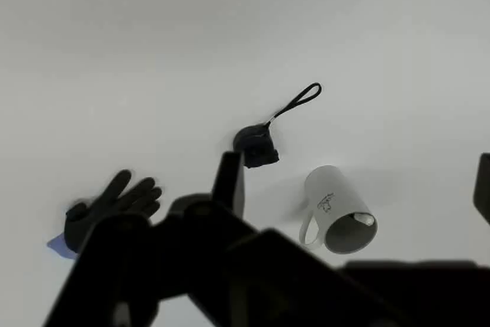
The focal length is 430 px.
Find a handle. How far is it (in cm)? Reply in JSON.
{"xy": [304, 229], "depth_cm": 70.6}
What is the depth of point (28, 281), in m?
0.70
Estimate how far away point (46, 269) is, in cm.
69.7
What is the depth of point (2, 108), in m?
0.55
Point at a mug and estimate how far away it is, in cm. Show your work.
Position in the image: (346, 221)
Opposite edges: (335, 252), (344, 176)
Apparent size = sqrt((344 - 335)^2 + (252 - 176)^2) = 77 px
Actual size: about 12.0 cm
Depth = focal length * actual size / apparent size = 430 * 12.0 / 77 = 67.0 cm
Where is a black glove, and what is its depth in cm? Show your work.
Position in the image: (138, 202)
Opposite edges: (66, 245), (153, 180)
Apparent size = sqrt((153 - 66)^2 + (245 - 180)^2) = 109 px
Actual size: about 16.1 cm
Depth = focal length * actual size / apparent size = 430 * 16.1 / 109 = 63.5 cm
